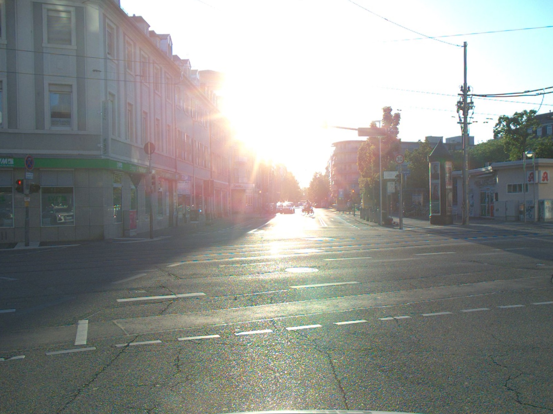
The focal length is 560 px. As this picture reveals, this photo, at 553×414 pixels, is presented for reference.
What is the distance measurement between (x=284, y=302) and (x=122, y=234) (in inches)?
880

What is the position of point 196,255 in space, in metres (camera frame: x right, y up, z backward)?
(-2.44, -1.42, -17.14)

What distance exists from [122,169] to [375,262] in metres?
18.1

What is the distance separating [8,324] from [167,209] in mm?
31863

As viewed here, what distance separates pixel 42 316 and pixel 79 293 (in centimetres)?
211

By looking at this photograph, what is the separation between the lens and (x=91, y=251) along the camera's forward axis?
65.0ft

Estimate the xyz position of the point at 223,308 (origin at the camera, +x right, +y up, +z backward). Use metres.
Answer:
(-0.79, -1.44, -8.31)

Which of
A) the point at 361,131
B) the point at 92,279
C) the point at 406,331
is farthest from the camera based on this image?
the point at 361,131

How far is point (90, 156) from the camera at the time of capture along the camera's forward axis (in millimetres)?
26876

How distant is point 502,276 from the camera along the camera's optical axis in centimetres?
1137

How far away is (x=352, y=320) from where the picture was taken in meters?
7.46

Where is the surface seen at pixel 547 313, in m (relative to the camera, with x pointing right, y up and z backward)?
(3.81, -1.43, -7.71)

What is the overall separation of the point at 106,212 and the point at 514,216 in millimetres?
27426

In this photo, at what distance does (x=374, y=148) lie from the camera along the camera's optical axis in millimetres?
41750

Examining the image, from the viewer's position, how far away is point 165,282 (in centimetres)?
1132

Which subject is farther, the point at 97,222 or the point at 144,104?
the point at 144,104

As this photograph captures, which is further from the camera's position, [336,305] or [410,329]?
[336,305]

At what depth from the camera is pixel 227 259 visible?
50.9 ft

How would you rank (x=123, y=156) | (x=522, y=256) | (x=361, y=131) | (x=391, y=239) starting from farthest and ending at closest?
(x=361, y=131) > (x=123, y=156) > (x=391, y=239) > (x=522, y=256)

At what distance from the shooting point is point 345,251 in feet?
56.7

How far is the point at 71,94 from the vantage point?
2677 cm

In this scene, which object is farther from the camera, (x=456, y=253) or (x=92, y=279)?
(x=456, y=253)

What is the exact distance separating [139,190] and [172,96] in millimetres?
11066
